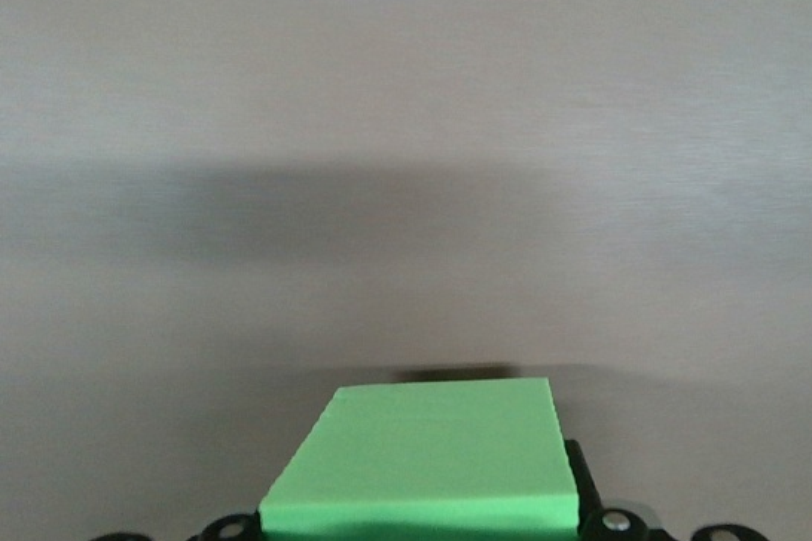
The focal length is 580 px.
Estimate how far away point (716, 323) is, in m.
0.182
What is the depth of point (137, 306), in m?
0.185
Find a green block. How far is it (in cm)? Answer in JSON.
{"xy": [427, 495], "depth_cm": 10.7}
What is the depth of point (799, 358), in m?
0.182
